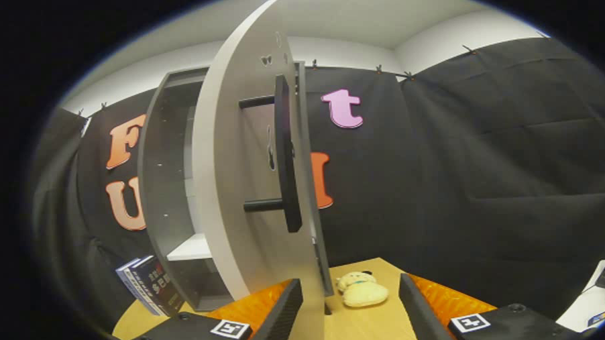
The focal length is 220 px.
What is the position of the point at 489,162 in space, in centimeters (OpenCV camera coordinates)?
(84.9, -8.6, 75.4)

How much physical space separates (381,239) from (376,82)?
43.07 inches

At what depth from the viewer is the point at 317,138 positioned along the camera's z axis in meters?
1.149

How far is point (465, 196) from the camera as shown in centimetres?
87.2

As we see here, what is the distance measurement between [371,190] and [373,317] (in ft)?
2.453

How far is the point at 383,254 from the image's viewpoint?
1.064 meters

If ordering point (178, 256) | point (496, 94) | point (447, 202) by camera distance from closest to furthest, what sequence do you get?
point (178, 256)
point (496, 94)
point (447, 202)

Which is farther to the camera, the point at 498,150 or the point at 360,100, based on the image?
the point at 360,100

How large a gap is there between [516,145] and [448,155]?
1.358ft

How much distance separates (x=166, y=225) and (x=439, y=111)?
138.1 centimetres

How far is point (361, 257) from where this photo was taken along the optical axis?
1.060 metres

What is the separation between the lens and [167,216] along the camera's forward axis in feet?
1.769

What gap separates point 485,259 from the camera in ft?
2.303

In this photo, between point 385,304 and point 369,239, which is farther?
point 369,239

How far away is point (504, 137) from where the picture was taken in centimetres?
67.1

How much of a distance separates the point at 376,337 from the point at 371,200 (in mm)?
800

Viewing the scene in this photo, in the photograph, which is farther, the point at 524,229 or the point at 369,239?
the point at 369,239

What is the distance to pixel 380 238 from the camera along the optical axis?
1.075m

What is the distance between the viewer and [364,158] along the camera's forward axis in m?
1.137

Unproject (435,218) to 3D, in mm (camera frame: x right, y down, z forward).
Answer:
(756, 302, 1058)

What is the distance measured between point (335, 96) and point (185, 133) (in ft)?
2.653

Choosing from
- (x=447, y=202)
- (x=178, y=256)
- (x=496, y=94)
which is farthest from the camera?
(x=447, y=202)

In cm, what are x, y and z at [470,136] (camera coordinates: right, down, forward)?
(81.6, -23.9, 86.1)
